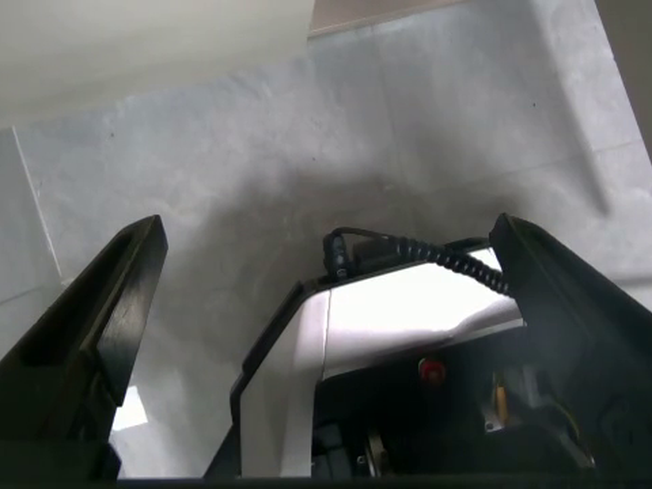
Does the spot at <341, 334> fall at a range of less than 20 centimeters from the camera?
No.
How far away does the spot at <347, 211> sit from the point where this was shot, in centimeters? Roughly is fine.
Roughly 69 centimeters.
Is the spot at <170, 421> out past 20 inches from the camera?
Yes.
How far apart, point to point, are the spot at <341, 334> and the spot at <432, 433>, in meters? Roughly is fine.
Roughly 0.17 meters.
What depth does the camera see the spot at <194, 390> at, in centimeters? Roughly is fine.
Roughly 72 centimeters.
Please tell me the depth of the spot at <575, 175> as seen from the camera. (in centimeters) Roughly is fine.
Roughly 73 centimeters.
